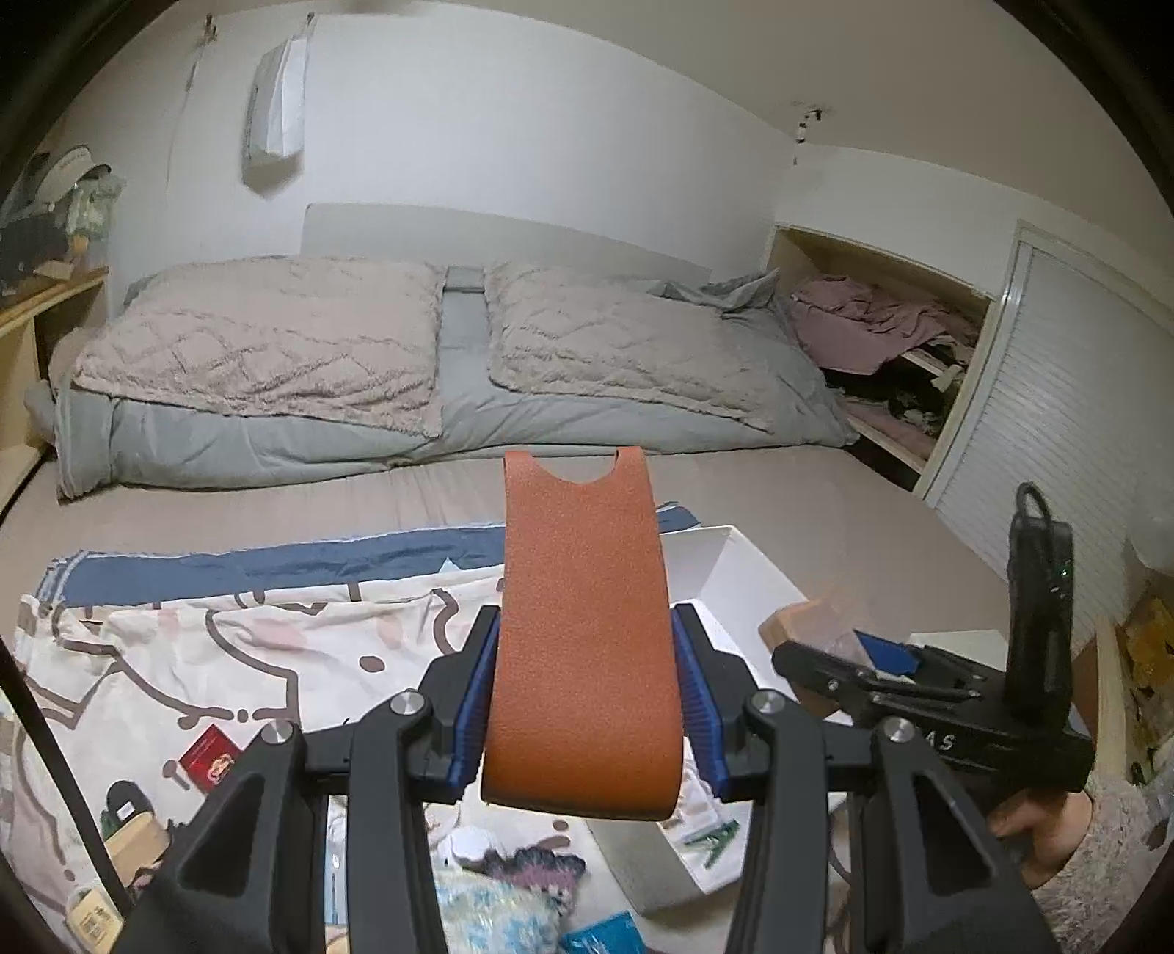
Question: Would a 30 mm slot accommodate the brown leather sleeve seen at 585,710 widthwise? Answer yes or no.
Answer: no

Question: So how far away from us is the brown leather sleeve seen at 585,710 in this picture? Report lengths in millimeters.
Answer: 94 mm

